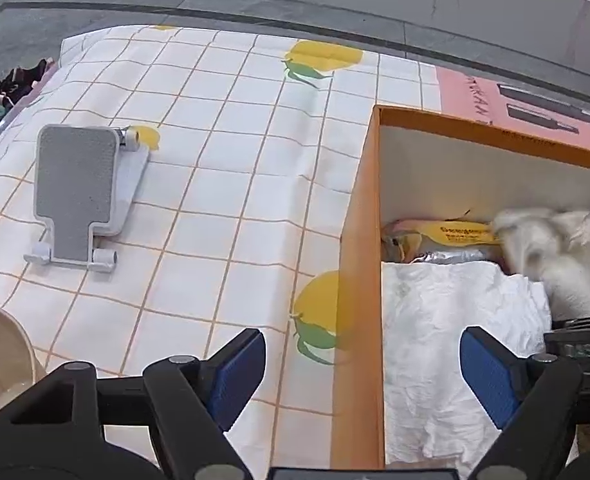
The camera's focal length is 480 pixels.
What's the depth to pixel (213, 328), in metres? In camera coordinates, pixel (213, 328) has a depth of 0.292 metres.
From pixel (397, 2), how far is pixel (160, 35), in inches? Pixel (160, 35) lies at a distance from pixel (397, 2) of about 49.0 inches.
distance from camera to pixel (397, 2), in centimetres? The camera is separated from pixel (397, 2) by 149.9 centimetres.
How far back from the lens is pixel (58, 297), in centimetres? The distance from the camera to pixel (58, 297) is 29.3 centimetres.
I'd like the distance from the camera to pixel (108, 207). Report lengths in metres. The estimated depth of pixel (108, 207) from the camera is 0.305 metres.
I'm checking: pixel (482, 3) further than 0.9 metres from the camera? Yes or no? yes
